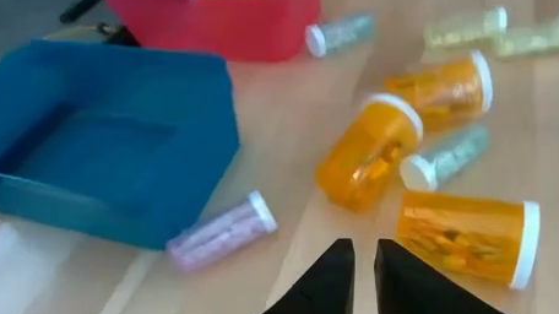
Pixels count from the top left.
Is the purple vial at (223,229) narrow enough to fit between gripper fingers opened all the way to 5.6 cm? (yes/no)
Yes
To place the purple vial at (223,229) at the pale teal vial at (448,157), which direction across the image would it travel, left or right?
right
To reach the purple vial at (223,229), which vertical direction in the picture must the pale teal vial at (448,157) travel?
down
